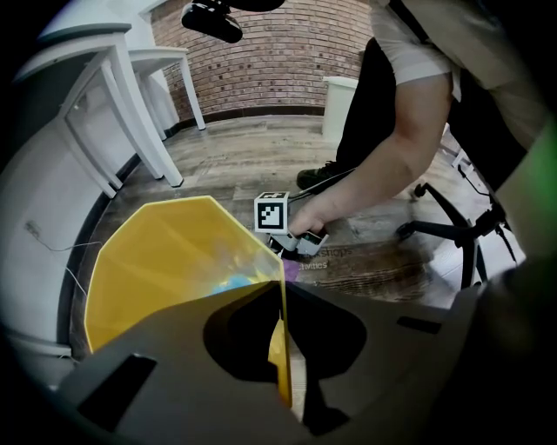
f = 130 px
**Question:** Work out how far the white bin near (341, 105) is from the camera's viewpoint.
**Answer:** 61 centimetres

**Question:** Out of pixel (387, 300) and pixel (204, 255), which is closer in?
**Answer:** Pixel (204, 255)

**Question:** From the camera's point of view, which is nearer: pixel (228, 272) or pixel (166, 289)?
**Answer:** Pixel (166, 289)

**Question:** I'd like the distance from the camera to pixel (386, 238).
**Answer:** 39 centimetres

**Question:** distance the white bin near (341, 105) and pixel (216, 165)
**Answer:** 83 centimetres

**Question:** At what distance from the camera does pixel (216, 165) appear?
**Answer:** 64 centimetres

